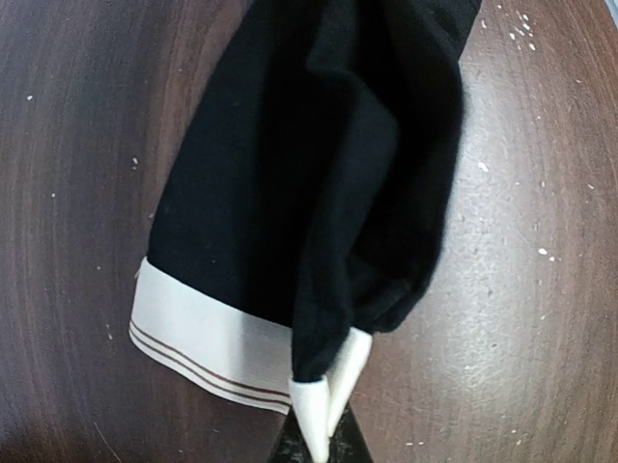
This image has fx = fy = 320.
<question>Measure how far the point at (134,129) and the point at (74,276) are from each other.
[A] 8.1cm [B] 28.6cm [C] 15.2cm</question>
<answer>[A] 8.1cm</answer>
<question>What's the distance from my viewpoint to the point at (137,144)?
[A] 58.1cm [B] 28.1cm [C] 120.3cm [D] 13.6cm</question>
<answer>[D] 13.6cm</answer>
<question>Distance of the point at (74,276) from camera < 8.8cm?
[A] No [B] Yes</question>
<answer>[A] No</answer>
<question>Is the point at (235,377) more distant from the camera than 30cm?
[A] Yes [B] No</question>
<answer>[B] No</answer>
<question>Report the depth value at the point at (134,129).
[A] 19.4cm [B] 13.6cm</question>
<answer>[B] 13.6cm</answer>
